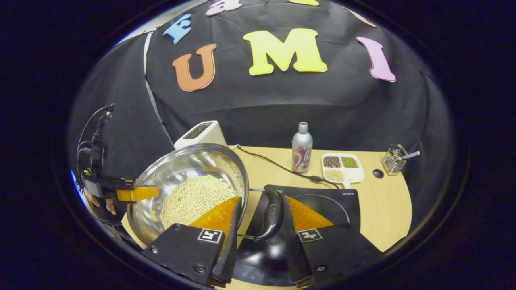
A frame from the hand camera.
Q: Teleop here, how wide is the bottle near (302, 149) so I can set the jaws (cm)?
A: Close to 6.2 centimeters.
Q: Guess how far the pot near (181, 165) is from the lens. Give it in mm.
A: Its depth is about 287 millimeters.
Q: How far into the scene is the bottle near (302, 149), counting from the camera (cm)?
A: Roughly 37.4 centimeters.
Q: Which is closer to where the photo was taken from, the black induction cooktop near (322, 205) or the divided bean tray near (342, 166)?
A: The black induction cooktop is in front.
